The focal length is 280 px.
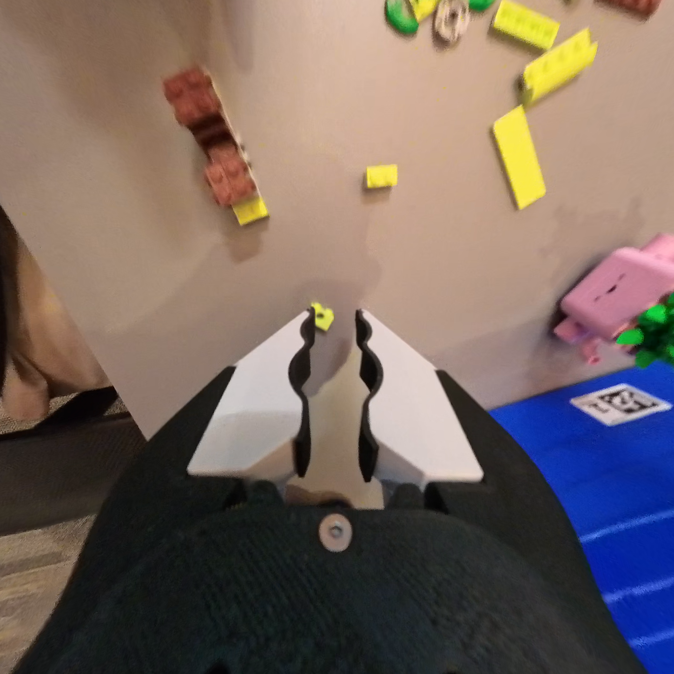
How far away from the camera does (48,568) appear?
3.891 feet

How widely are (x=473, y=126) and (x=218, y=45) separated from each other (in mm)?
133

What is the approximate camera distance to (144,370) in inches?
7.37

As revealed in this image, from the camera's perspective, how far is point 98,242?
0.158 m

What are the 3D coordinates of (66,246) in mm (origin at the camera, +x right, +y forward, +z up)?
(-150, 157, 50)

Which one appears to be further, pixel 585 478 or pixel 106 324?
pixel 106 324

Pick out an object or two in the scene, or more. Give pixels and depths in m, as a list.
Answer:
- lime plate (251, 211): 0.149 m
- small lime brick (381, 175): 0.149 m
- lime tile (520, 157): 0.157 m
- grey table (364, 237): 0.169 m

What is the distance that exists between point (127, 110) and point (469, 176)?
0.593ft

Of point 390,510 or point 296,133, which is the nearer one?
point 390,510

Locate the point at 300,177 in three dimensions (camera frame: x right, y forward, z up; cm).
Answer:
(-2.0, 15.5, 8.7)

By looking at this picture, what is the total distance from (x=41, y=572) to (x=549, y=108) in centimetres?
203.9

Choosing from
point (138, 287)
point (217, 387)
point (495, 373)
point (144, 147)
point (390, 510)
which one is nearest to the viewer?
point (390, 510)

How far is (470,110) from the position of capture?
150 millimetres

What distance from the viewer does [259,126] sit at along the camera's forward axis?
14.5 cm

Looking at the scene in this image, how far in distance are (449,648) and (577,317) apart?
0.201 m

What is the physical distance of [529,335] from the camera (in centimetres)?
20.2

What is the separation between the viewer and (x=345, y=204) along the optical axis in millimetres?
162

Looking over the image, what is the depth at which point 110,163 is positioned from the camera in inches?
5.72
